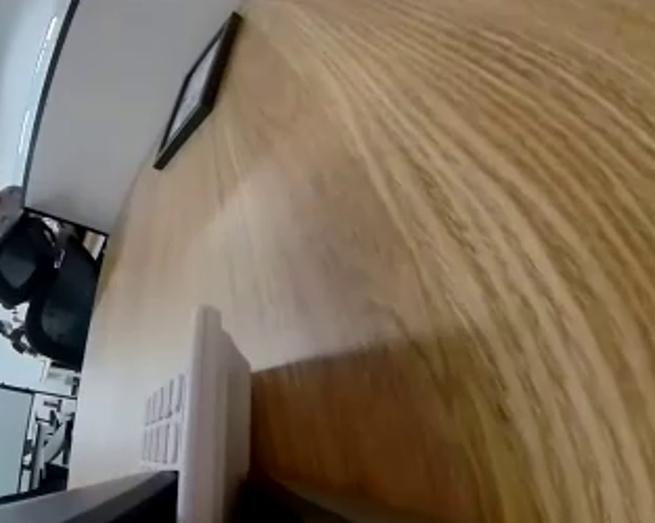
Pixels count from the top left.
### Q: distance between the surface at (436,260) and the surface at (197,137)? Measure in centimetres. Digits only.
31.3

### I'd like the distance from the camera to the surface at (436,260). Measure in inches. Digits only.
3.8

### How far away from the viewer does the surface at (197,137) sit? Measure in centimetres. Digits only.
32.4

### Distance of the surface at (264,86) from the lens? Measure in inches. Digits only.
9.4

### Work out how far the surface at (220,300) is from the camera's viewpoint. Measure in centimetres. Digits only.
17.2

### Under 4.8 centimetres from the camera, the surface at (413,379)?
No.

